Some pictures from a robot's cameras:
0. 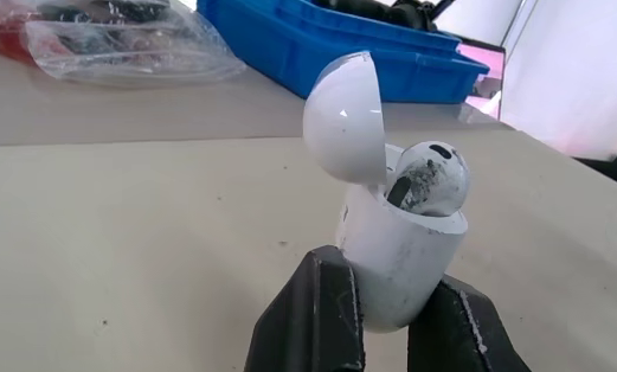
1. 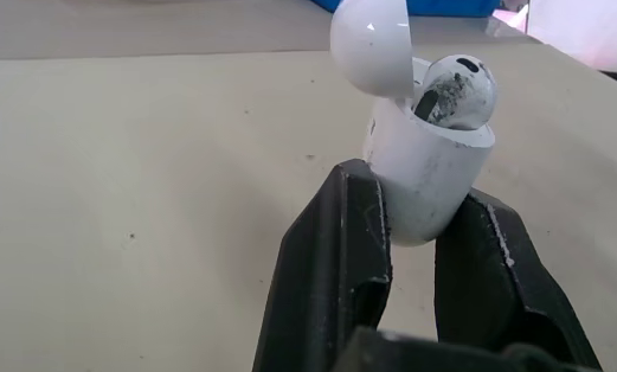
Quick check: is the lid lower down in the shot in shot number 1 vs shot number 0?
no
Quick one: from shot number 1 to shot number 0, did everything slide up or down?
down
